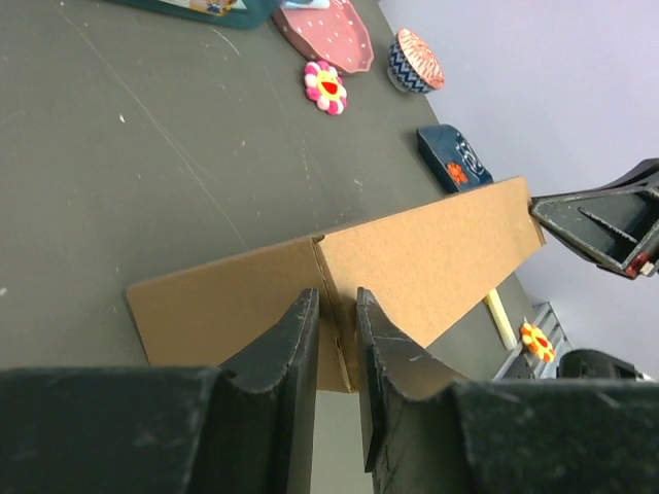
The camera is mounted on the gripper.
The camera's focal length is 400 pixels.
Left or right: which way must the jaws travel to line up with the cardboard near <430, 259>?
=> right
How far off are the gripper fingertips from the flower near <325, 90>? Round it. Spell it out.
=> forty-two centimetres
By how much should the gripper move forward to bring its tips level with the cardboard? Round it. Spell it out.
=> four centimetres
